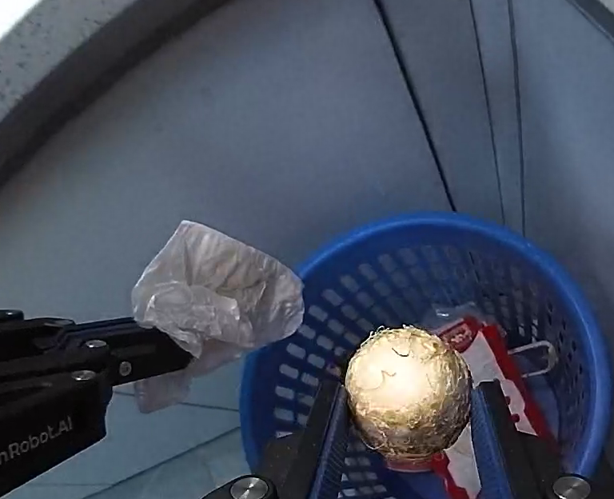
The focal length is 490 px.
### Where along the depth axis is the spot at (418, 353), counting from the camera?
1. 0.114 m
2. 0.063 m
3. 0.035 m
1. 0.114 m

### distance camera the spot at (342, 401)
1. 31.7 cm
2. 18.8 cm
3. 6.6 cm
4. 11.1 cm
4. 11.1 cm

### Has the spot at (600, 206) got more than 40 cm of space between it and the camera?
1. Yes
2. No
2. No

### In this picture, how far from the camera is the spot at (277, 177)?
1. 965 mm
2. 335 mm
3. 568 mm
2. 335 mm

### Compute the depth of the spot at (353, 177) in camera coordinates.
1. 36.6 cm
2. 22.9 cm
1. 36.6 cm

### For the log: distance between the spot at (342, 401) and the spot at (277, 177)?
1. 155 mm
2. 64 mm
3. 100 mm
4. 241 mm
4. 241 mm

